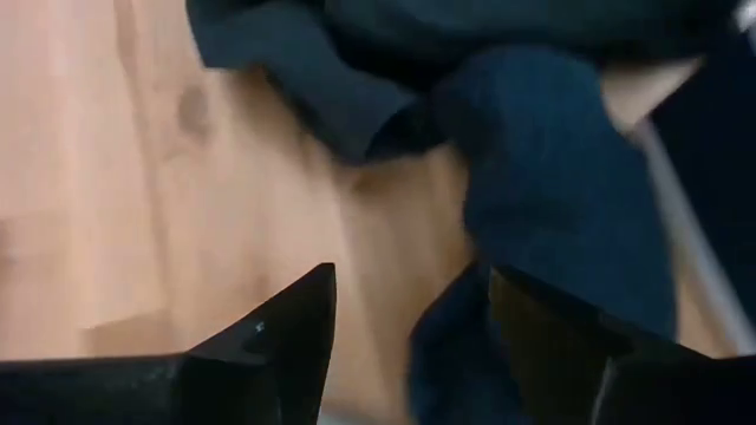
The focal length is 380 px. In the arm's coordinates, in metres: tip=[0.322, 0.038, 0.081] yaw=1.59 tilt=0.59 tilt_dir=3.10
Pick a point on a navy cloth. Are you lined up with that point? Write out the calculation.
Navy cloth: pixel (555, 188)
Where the gripper would land: (397, 291)
Error right in the image: about 0.054 m
Error up in the image: about 0.036 m
Image right, in the arm's axes = (cos(yaw), sin(yaw)) = (cos(1.59), sin(1.59)) = (-0.019, 1.000)
Image up, in the arm's axes = (-sin(yaw), cos(yaw)) = (-1.000, -0.019)
Move = error right * image right + error up * image up = 0.054 * (-0.019, 1.000) + 0.036 * (-1.000, -0.019) = (-0.037, 0.053) m
Goal = tip + move = (0.322, 0.038) + (-0.037, 0.053) = (0.285, 0.091) m
Length of the move = sqrt((-0.037)^2 + 0.053^2) = 0.065 m
Lined up (within 0.02 m)? 0.065 >= 0.02, so no
